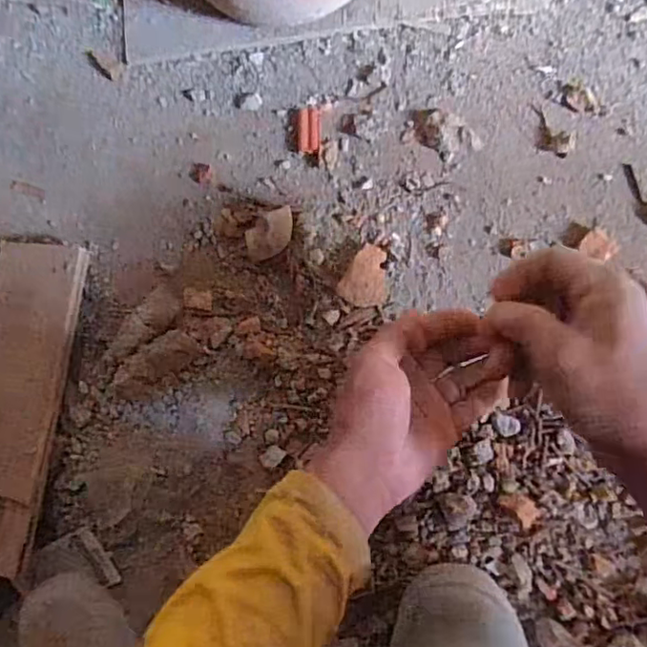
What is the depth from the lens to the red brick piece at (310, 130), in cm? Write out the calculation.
Opposite edges: (309, 105), (309, 154)
True size parallel to the image plane ≈ 4.3 cm
Apparent size = 154 − 105 = 49 px
Focal length ≈ 590 px
Distance from the camera = focal length × true size ÷ apparent size = 590 × 4.3 ÷ 49 = 51.8 cm
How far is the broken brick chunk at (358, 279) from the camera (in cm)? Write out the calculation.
Opposite edges: (365, 244), (365, 308)
True size parallel to the image plane ≈ 5.4 cm
Apparent size = 308 − 244 = 64 px
Distance from the camera = focal length × true size ÷ apparent size = 590 × 5.4 ÷ 64 = 49.8 cm
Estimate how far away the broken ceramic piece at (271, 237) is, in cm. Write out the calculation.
Opposite edges: (267, 210), (267, 260)
True size parallel to the image plane ≈ 4.2 cm
Apparent size = 260 − 210 = 50 px
Distance from the camera = focal length × true size ÷ apparent size = 590 × 4.2 ÷ 50 = 49.6 cm
